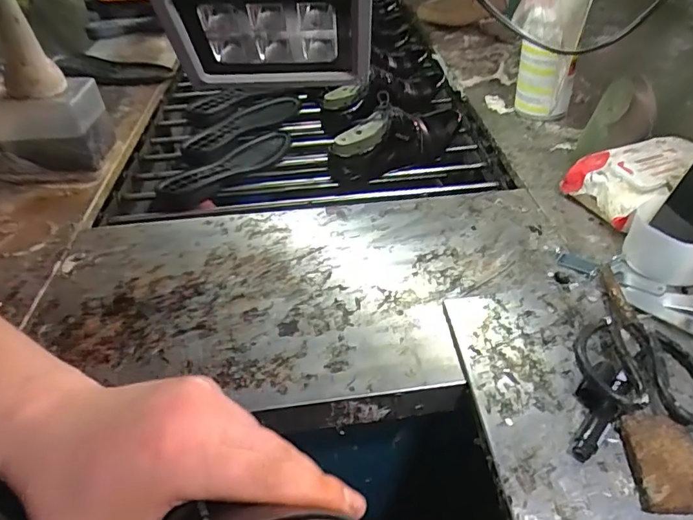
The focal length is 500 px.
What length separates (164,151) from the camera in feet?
3.267

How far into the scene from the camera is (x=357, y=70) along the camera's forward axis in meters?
0.325

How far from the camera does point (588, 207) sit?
23.70 inches

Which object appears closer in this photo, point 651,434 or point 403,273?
point 651,434

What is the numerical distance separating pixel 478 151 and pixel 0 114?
28.35 inches

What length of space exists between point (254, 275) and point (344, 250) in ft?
0.354

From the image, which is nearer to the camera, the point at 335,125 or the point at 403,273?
the point at 403,273

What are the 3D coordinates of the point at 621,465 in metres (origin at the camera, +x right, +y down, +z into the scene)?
(0.204, 0.152, 0.358)

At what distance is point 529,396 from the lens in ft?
1.346

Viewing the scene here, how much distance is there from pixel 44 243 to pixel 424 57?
86.7cm

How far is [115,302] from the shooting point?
553mm

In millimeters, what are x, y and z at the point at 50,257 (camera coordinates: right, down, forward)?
(-353, -4, 632)

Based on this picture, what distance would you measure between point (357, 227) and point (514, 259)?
19.2 cm

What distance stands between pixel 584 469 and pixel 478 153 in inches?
24.02

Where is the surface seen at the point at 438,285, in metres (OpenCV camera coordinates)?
(0.099, 0.027, 0.531)

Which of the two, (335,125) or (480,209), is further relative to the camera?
(335,125)

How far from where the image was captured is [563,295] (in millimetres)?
491

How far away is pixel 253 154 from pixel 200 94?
256 mm

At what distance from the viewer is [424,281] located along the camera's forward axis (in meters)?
0.537

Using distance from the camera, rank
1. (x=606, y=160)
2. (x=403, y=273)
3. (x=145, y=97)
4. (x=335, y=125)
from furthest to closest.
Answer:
(x=145, y=97), (x=335, y=125), (x=606, y=160), (x=403, y=273)

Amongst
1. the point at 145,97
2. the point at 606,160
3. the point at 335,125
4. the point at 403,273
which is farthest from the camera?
the point at 145,97

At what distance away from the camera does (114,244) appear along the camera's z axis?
2.103ft

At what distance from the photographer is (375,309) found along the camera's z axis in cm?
51.1
